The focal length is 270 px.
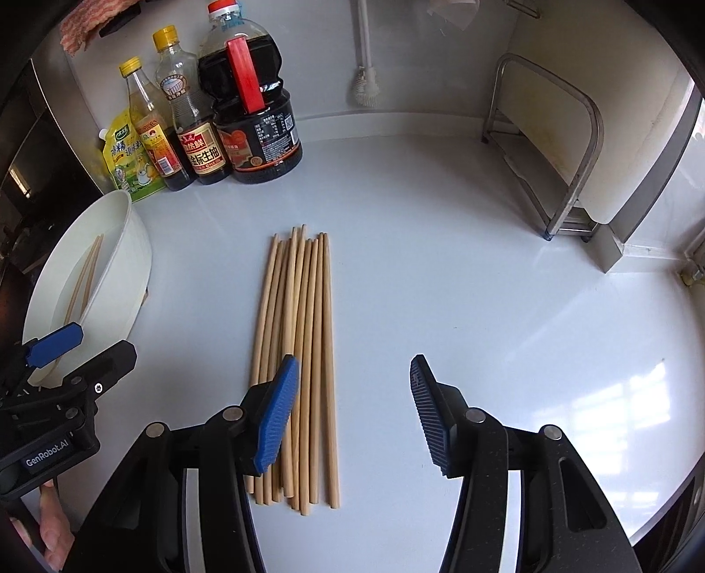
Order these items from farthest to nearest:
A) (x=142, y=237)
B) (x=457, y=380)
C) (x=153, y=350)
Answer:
1. (x=142, y=237)
2. (x=153, y=350)
3. (x=457, y=380)

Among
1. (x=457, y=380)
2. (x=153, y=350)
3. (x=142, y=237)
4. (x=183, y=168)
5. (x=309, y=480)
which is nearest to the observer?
(x=309, y=480)

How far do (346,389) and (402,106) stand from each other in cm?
38.0

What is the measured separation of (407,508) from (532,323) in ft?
0.61

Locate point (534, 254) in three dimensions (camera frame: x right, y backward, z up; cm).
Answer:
(19.1, -23.9, 4.9)

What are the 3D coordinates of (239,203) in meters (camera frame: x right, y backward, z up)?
(-0.144, -0.306, 0.122)

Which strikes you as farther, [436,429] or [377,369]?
[377,369]

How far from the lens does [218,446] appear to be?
0.202 ft

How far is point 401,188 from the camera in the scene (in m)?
0.29

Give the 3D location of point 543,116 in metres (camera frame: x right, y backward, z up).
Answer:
(0.212, -0.194, 0.206)

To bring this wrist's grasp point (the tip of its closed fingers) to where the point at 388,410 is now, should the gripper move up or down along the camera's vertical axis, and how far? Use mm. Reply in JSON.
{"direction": "down", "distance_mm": 43}

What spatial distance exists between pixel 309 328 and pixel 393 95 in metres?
0.34

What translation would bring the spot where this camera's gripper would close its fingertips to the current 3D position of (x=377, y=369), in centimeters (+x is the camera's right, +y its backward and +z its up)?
(1.6, -7.1, -1.6)

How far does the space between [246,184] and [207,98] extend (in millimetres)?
139

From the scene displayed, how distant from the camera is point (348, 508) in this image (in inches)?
5.95

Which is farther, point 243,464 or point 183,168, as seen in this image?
point 183,168

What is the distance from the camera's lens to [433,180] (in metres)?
0.30

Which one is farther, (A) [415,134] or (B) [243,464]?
(A) [415,134]

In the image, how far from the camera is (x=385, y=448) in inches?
6.77

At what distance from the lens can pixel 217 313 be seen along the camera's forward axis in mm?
234

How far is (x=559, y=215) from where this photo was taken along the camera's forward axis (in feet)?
0.70

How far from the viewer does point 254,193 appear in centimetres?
31.3

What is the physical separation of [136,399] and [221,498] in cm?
24.8

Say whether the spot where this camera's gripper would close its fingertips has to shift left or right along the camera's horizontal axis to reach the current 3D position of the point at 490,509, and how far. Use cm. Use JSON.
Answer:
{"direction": "right", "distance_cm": 3.0}

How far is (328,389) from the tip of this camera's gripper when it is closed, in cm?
6.9

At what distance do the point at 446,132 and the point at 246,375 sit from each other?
1.388 feet

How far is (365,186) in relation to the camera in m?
0.30
